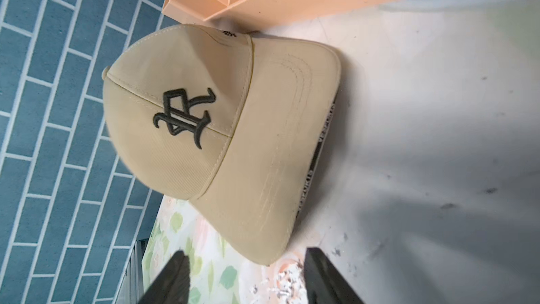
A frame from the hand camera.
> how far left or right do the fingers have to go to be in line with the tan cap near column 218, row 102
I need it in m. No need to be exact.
0.02 metres to the left
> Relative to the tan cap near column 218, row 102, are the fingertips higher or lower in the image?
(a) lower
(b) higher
(a)
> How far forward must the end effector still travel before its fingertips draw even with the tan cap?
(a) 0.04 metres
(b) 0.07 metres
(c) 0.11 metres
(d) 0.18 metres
(c)
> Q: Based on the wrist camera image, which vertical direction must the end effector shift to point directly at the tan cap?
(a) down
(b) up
(b)
